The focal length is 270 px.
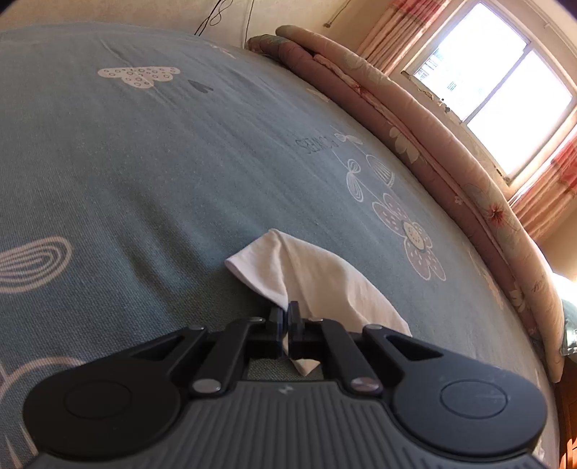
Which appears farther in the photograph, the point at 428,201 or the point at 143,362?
the point at 428,201

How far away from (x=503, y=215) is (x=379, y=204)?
0.629 meters

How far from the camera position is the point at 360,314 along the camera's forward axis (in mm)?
165

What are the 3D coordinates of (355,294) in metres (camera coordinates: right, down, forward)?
(0.045, 0.033, 0.170)

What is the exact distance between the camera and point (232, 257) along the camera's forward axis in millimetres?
157

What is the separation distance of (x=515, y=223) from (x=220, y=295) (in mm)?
967

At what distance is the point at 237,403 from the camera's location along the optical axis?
0.054 m

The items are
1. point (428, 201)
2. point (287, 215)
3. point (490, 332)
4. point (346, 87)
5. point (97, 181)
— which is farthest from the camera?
point (346, 87)

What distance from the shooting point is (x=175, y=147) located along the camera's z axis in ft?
0.686

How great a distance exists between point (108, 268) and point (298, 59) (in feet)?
3.146

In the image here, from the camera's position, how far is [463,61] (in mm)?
1590

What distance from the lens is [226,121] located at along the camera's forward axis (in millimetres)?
288

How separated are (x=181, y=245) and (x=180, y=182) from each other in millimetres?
60

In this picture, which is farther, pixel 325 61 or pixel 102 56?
pixel 325 61

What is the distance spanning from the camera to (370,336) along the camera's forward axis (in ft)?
0.289

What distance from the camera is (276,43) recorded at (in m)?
0.798

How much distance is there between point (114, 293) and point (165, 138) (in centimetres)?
15.3

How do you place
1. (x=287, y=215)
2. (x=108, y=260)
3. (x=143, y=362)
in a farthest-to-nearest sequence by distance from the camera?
(x=287, y=215) > (x=108, y=260) > (x=143, y=362)

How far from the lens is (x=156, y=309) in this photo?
0.409ft

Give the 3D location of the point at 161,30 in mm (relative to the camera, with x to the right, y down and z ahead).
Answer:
(-297, -509, 440)

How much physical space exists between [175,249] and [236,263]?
0.125 feet

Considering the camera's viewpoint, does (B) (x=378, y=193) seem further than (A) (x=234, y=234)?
Yes

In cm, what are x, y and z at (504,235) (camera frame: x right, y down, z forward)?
(72.5, -2.8, 67.5)
